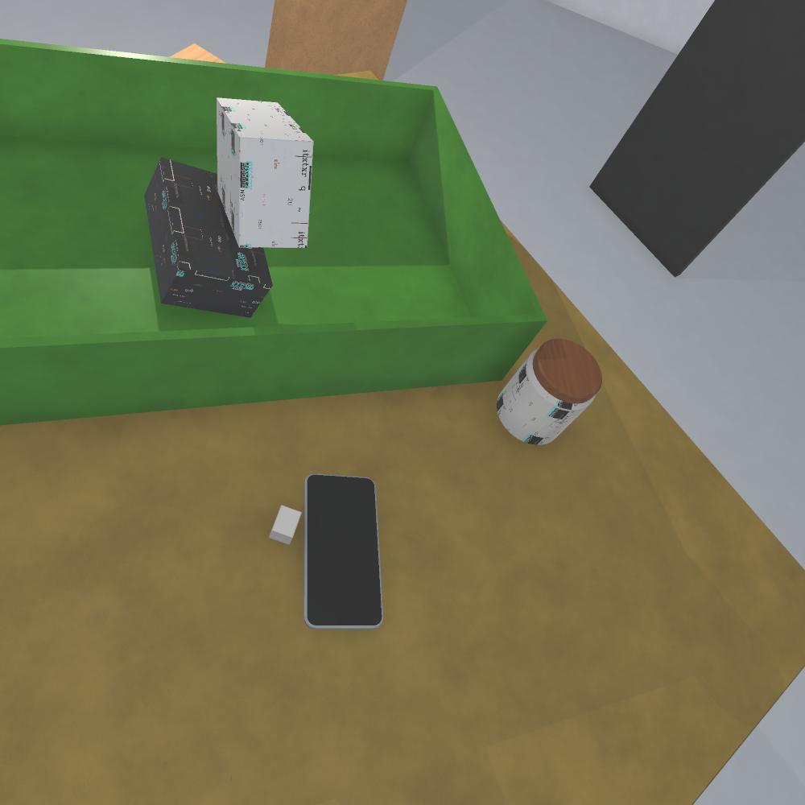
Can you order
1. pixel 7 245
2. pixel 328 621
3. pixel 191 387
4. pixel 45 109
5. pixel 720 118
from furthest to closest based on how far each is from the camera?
pixel 720 118
pixel 45 109
pixel 7 245
pixel 191 387
pixel 328 621

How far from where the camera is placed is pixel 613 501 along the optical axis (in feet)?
2.60

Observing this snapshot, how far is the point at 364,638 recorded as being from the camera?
0.62 m

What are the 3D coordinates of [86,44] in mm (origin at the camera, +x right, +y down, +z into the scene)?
(-980, -1109, 2101)

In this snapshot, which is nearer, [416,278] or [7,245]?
[7,245]

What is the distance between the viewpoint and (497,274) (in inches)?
31.81

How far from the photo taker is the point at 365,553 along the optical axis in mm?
656

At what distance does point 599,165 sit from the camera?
8.646ft

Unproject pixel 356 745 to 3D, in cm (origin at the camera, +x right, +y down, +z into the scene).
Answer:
(-3.9, 29.0, 57.2)

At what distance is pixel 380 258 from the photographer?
88.1 cm

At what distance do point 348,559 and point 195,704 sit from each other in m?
0.18

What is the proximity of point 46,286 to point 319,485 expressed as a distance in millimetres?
355

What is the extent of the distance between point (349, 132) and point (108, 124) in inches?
12.11

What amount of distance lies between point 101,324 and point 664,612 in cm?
67.3

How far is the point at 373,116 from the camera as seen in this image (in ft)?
3.02

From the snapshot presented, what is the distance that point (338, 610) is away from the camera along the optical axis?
0.62m

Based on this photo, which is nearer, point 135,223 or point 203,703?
point 203,703
